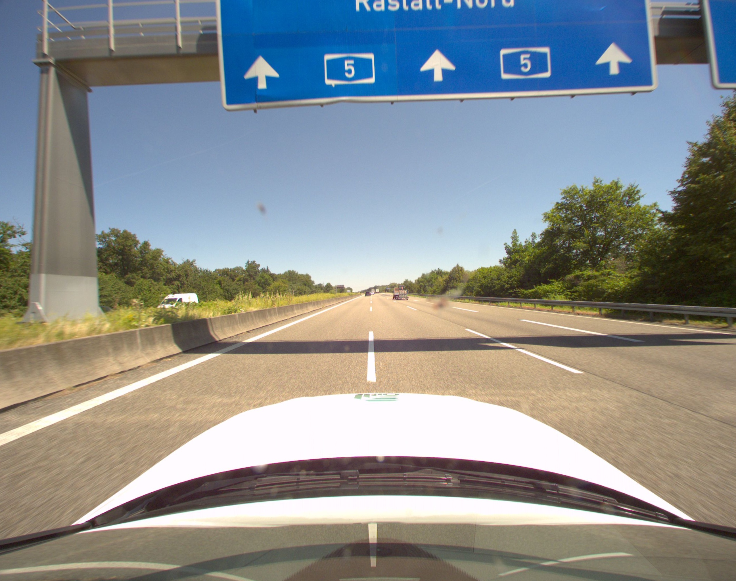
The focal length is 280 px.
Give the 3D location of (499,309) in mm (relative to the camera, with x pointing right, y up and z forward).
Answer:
(9674, -1580, 21084)

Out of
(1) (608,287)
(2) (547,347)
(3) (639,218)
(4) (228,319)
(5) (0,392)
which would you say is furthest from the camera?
(3) (639,218)

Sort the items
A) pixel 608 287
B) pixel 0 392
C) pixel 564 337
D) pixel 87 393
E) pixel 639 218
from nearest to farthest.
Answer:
1. pixel 0 392
2. pixel 87 393
3. pixel 564 337
4. pixel 608 287
5. pixel 639 218

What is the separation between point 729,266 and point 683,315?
9.04 ft

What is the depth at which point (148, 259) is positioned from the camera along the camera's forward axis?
192ft

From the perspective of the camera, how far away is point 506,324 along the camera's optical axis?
39.4 ft

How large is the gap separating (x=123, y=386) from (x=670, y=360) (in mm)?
10420

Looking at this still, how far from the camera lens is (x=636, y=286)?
50.9 feet

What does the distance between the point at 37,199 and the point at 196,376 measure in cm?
546

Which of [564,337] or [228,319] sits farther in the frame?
[228,319]

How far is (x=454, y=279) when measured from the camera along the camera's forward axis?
185 feet

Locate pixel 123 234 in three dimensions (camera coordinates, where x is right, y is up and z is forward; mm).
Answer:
(-49185, 10649, 54197)

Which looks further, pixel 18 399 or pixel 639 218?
pixel 639 218

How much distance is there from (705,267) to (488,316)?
960cm

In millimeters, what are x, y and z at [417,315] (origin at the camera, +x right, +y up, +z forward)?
(2891, -1666, 17835)

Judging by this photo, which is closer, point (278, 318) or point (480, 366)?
point (480, 366)

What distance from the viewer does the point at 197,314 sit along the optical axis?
27.9 ft

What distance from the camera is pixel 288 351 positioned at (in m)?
7.27

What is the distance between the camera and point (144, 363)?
584 centimetres

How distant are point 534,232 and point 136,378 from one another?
3826 centimetres

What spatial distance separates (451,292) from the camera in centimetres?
5014

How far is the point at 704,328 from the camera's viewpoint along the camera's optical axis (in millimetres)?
9705

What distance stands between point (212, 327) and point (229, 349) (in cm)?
174
